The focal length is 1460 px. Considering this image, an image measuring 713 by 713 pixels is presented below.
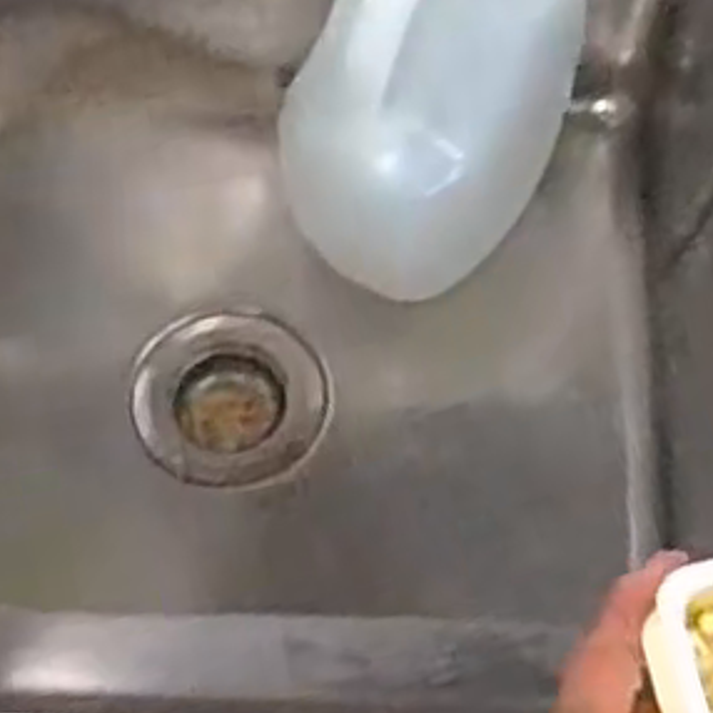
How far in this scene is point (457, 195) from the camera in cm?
80.5

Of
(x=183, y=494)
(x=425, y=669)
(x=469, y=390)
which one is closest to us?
(x=425, y=669)

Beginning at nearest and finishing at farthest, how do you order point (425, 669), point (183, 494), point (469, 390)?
1. point (425, 669)
2. point (183, 494)
3. point (469, 390)

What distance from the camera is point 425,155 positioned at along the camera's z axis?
777mm

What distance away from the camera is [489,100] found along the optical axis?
761mm

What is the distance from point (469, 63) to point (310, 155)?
0.111 meters

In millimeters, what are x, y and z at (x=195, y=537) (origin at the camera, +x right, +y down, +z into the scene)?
(-90, 102, 824)

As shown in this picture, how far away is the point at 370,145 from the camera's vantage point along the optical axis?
772 mm

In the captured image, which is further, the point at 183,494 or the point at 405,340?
the point at 405,340

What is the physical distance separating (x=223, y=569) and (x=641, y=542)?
0.234 m

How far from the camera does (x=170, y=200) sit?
1.061 meters

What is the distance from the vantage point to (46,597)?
32.68 inches

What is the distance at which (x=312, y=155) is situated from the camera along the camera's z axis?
2.626 ft

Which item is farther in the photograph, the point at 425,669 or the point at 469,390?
the point at 469,390

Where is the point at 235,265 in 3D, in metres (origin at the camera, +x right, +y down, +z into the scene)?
(-0.088, -0.067, 1.069)

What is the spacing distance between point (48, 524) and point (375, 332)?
0.260 m

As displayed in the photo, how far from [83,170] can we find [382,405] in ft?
0.918

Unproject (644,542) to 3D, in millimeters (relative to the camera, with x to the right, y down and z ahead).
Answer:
(161, 104, 815)

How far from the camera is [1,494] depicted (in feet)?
2.832

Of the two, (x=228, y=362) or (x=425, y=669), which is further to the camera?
(x=228, y=362)

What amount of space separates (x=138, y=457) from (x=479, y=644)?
396 millimetres

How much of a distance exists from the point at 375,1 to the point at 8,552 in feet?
1.234

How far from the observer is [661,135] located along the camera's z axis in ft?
2.972
